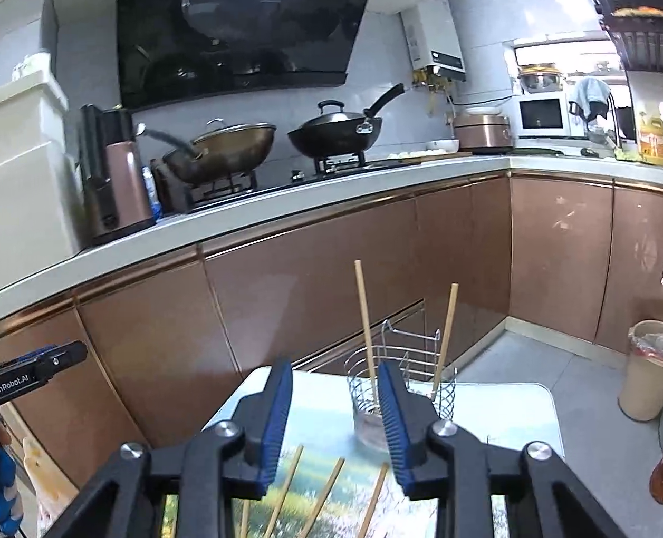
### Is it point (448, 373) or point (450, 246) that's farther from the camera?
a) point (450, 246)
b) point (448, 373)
b

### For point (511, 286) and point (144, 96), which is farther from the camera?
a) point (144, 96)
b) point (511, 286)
b

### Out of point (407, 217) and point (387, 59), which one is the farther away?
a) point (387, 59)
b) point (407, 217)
a

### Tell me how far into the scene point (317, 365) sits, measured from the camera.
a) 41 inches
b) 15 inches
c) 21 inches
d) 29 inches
d

